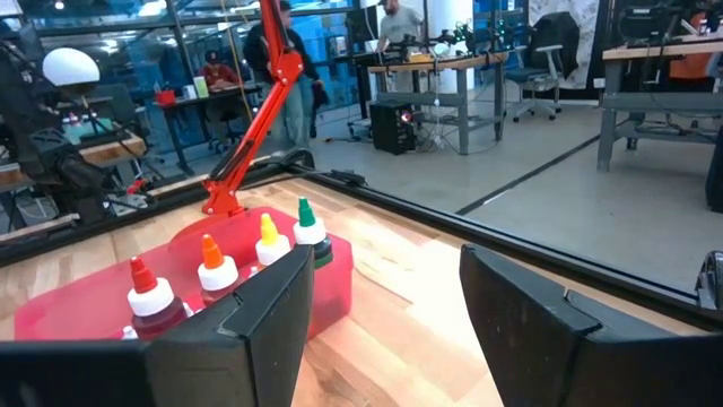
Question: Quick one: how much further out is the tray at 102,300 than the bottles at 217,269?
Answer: Roughly 9 cm.

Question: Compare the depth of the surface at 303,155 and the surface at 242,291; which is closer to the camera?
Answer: the surface at 242,291

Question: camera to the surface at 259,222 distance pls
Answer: Its depth is about 47 cm.

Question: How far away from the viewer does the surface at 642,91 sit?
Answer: Its depth is about 244 cm.

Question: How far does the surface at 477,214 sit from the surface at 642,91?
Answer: Approximately 146 cm.

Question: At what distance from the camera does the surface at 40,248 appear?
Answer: Roughly 58 cm.

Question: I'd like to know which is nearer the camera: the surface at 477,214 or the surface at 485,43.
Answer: The surface at 477,214 is in front.

